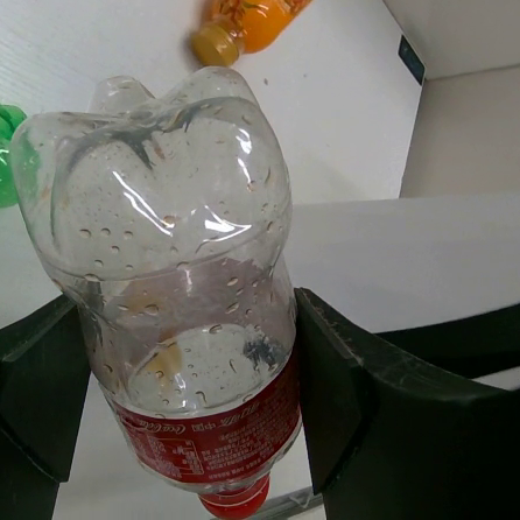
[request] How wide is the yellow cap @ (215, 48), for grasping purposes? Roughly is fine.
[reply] 0.03 m
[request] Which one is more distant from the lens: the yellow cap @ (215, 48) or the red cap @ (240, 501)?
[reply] the yellow cap
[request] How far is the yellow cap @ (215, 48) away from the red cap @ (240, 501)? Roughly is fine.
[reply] 0.35 m
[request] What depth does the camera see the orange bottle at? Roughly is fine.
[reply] 0.39 m
